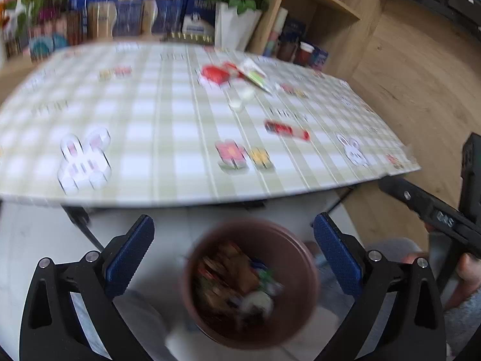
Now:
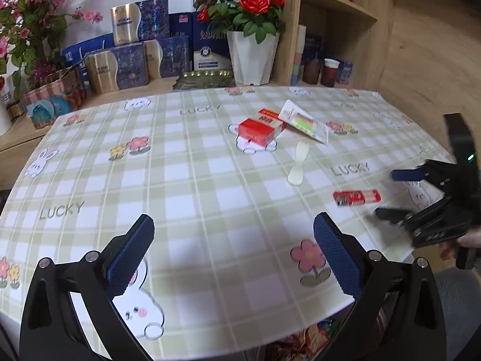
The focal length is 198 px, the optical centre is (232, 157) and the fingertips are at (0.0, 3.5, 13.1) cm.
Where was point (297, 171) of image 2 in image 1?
[238, 100]
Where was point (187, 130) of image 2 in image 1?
[163, 66]
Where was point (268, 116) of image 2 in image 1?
[229, 67]
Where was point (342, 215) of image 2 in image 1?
[268, 136]
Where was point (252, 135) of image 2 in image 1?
[211, 75]
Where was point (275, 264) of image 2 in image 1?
[203, 150]
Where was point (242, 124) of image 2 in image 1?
[206, 68]
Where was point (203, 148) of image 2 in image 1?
[171, 78]
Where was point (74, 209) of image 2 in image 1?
[62, 106]
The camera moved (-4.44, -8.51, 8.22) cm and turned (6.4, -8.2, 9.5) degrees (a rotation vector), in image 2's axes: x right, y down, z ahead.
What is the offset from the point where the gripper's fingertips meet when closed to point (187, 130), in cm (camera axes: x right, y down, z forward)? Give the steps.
Match in image 1: (163, 66)
Lens distortion: too large to triangulate
Depth by eye: about 36.1 cm
Right of the camera: about -8.3 cm
Down from the camera: about -5.2 cm
From the fingertips = (right, down, depth) - fingertips = (-8.3, -5.2, 36.1) - (0.0, 3.5, 13.1) = (-8.3, -8.7, 23.0) cm
Between the fingers? no
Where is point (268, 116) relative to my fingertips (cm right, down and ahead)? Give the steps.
Match in image 1: (229, 67)
Lens distortion: too large to triangulate
Depth by eye: about 36.2 cm
Right of the camera: about 6.9 cm
Down from the camera: about -7.7 cm
From the fingertips = (right, down, depth) - fingertips = (6.9, -7.7, 36.2) - (0.0, 3.5, 13.1) = (6.9, -11.2, 23.1) cm
Between the fingers? no
